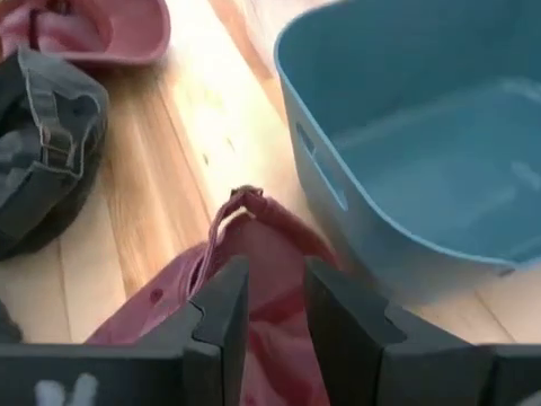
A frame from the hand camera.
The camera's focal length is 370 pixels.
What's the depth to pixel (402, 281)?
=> 196 millimetres, roughly.
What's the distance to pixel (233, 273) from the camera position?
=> 90 millimetres from the camera.
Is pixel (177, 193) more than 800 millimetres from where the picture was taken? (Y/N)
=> N.
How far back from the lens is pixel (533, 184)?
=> The depth is 303 millimetres.
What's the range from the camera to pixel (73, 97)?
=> About 267 millimetres from the camera.
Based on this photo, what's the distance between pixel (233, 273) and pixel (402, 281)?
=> My estimate is 133 millimetres.
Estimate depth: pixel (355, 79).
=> About 288 millimetres from the camera.
